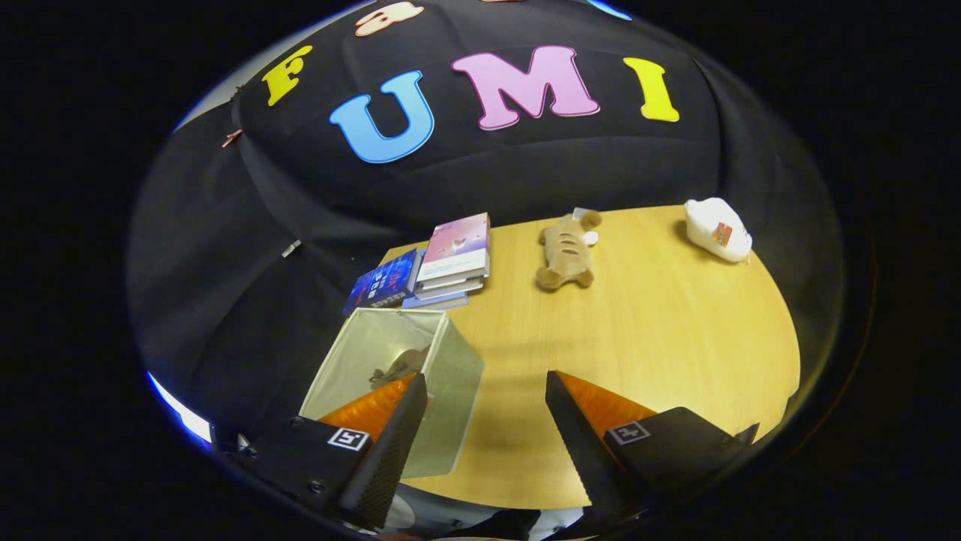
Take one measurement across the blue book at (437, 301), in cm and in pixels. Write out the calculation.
Actual size: about 16.2 cm
Endpoints: (401, 305), (468, 299)
Apparent size = sqrt((468 - 401)^2 + (305 - 299)^2) = 67 px
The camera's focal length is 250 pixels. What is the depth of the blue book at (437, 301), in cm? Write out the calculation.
Distance from the camera = focal length * actual size / apparent size = 250 * 16.2 / 67 = 60.4 cm
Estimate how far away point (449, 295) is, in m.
0.548
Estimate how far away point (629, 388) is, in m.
0.304
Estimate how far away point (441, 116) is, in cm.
53.1
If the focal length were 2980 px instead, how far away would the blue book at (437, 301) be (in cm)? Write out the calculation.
Distance from the camera = focal length * actual size / apparent size = 2980 * 16.2 / 67 = 720.5 cm
